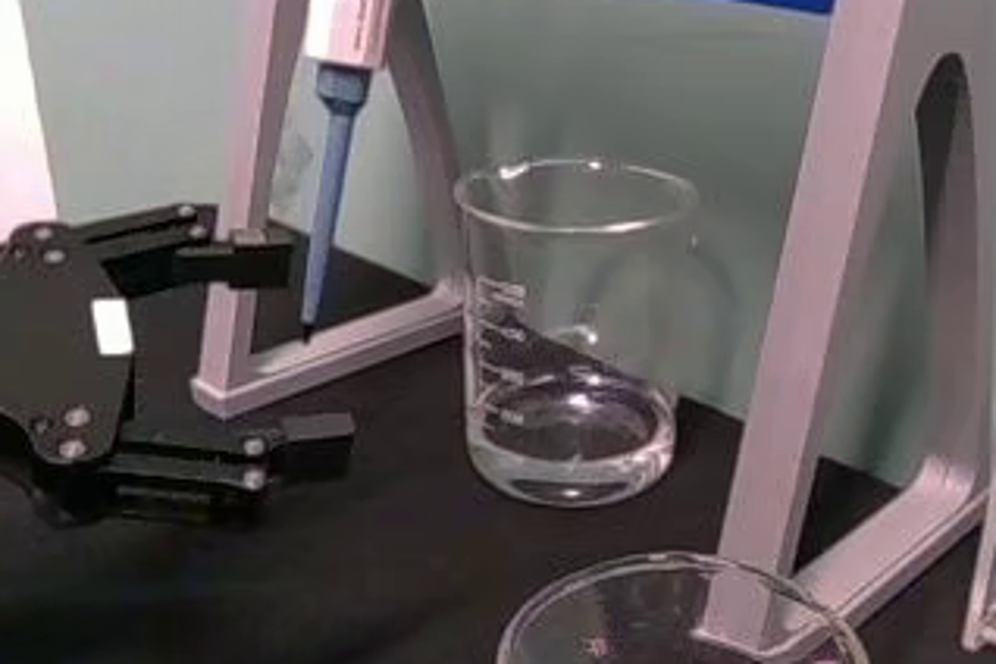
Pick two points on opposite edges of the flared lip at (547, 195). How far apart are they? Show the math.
Actual size ~ 9.3 cm
Edges: (455, 195), (696, 195)
Size in the image = 696 - 455 = 241 px
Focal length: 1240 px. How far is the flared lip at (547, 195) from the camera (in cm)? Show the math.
Distance from the camera = focal length * actual size / size in the image = 1240 * 9.3 / 241 = 47.9 cm
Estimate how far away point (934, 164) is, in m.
0.395
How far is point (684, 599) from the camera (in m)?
0.165
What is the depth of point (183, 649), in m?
0.397
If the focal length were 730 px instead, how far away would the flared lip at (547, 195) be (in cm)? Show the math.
Distance from the camera = focal length * actual size / size in the image = 730 * 9.3 / 241 = 28.2 cm
